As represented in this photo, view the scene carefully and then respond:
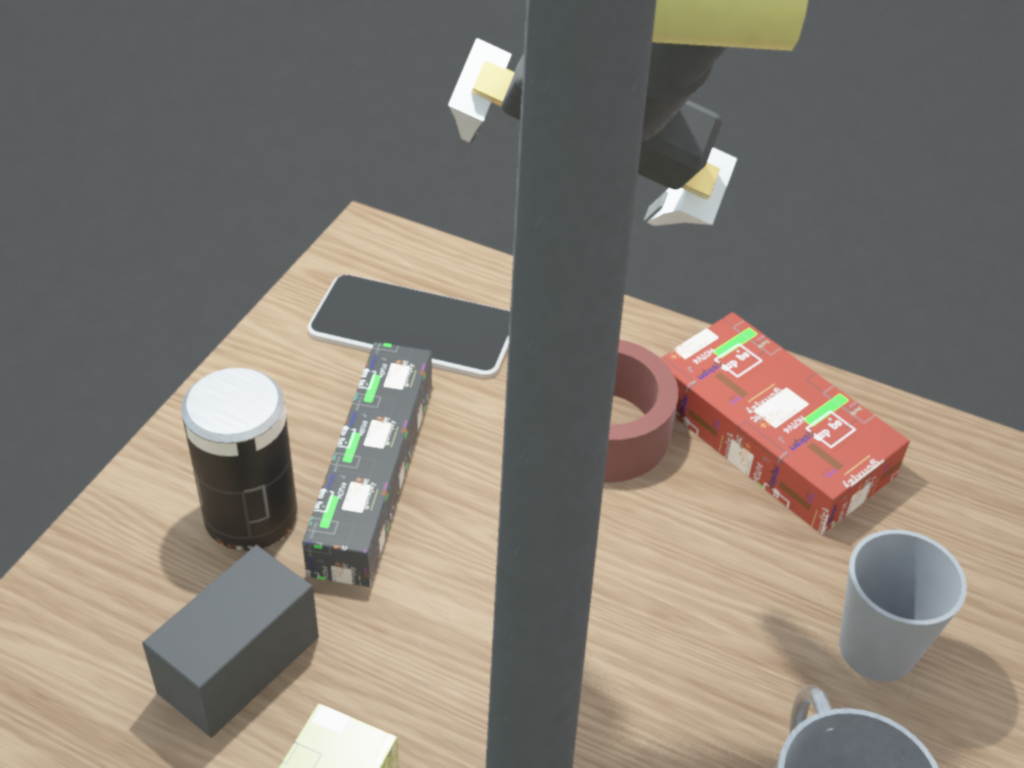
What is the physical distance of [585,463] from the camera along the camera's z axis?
52.2cm

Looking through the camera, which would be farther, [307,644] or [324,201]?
[324,201]

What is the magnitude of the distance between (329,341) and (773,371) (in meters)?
0.35

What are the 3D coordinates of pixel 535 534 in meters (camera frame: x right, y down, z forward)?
(0.009, 0.060, 0.540)

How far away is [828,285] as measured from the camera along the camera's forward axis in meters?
2.50

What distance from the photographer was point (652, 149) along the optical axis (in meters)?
0.65

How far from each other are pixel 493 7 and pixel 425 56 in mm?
263

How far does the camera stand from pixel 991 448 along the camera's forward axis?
1.03 m

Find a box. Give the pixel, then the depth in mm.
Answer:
[368, 466], 943 mm

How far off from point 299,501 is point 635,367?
0.889 feet

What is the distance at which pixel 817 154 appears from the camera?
2784 mm

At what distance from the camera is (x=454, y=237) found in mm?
1181

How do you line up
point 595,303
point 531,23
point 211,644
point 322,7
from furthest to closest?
point 322,7 → point 211,644 → point 595,303 → point 531,23

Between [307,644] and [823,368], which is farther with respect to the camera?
[823,368]

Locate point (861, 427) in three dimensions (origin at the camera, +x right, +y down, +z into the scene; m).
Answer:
(0.256, 0.032, 0.984)

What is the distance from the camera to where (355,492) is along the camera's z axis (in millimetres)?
926

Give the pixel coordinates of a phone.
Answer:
(413,324)

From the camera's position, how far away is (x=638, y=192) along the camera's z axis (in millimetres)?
2673

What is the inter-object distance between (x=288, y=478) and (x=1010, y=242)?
6.757 feet
